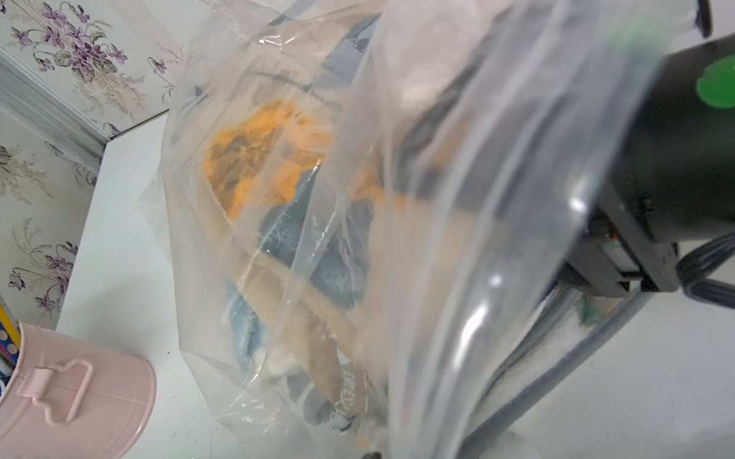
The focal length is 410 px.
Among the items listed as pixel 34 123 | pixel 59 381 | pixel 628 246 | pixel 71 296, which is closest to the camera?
pixel 628 246

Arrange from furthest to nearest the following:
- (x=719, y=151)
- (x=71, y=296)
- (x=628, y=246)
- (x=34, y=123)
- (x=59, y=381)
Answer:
(x=34, y=123) → (x=71, y=296) → (x=59, y=381) → (x=628, y=246) → (x=719, y=151)

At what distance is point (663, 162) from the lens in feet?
0.366

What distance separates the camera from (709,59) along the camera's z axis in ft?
0.351

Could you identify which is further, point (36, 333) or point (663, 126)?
point (36, 333)

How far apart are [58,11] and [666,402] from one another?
748 mm

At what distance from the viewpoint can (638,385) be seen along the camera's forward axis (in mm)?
231

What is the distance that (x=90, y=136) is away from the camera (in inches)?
27.07

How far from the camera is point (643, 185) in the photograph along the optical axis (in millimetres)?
116

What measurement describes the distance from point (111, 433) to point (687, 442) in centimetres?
41.5

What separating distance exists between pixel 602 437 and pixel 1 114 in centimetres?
77.1

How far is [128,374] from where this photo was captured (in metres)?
0.372

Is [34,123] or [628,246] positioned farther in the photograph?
[34,123]

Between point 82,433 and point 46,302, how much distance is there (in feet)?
0.991

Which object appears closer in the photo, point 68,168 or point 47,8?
point 47,8

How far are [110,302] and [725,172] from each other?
53.7cm

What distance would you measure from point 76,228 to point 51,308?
0.121 m

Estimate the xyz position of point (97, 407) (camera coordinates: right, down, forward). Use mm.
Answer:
(-209, 131, 339)

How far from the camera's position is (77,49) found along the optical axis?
0.601 m

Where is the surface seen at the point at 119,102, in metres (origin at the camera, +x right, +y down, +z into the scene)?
(-0.367, -0.179, 0.662)

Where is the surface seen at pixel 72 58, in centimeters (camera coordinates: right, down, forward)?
(-39.8, -21.8, 60.9)

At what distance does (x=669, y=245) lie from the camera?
0.429 feet

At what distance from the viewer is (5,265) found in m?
0.540
